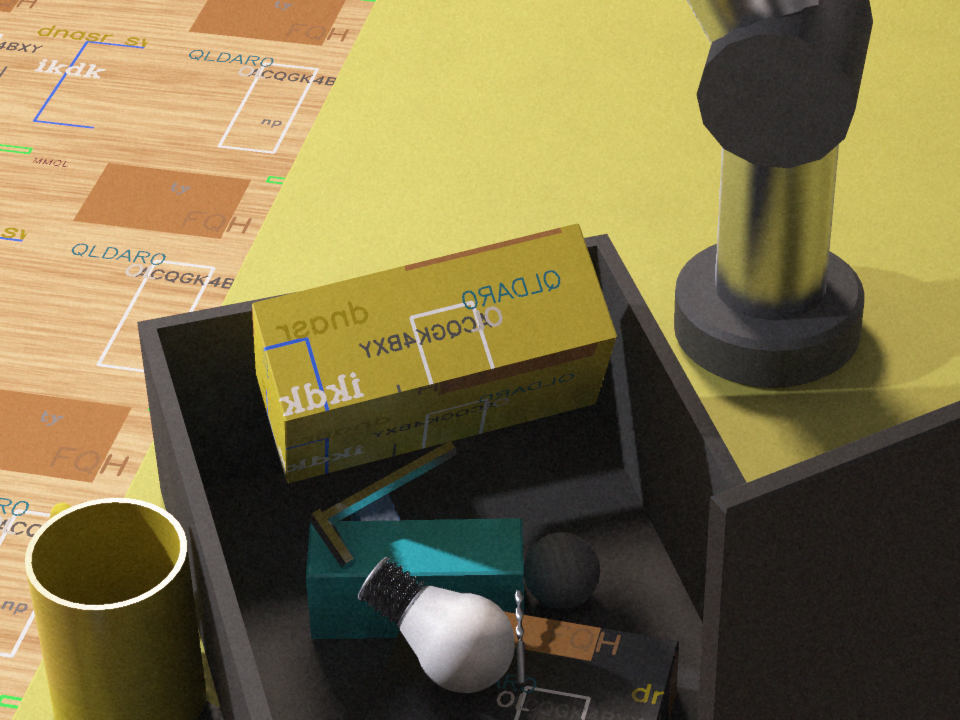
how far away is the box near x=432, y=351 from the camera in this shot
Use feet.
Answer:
~3.8 feet
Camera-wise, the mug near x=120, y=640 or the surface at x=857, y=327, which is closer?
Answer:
the mug near x=120, y=640
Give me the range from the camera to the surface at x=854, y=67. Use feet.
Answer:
~4.2 feet
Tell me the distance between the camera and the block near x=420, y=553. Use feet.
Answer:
~4.0 feet
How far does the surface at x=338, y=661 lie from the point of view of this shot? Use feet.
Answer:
~4.0 feet
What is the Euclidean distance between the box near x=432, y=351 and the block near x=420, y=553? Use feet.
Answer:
~0.4 feet
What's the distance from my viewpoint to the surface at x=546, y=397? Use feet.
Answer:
~4.0 feet
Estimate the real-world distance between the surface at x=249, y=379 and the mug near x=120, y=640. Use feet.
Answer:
~0.7 feet
